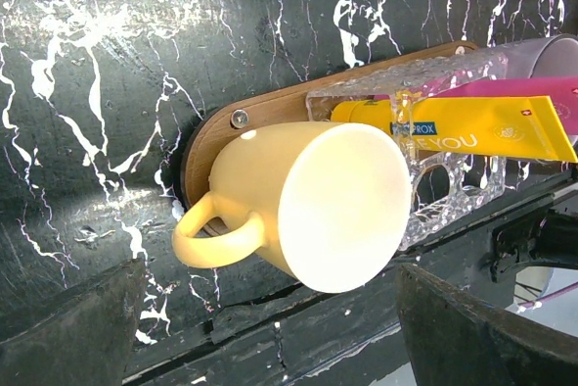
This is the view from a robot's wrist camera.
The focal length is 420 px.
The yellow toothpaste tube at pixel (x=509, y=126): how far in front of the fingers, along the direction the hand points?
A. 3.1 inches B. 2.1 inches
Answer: A
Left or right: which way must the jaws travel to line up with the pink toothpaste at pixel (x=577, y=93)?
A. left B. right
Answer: B
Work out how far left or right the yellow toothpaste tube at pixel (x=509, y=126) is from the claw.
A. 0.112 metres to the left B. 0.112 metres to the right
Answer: B
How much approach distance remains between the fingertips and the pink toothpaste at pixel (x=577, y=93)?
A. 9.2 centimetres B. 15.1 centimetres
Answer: A
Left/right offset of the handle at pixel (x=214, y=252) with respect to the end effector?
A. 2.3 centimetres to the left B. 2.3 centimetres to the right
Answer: A
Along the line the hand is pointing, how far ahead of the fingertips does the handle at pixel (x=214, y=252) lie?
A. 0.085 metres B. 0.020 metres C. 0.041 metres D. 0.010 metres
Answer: B
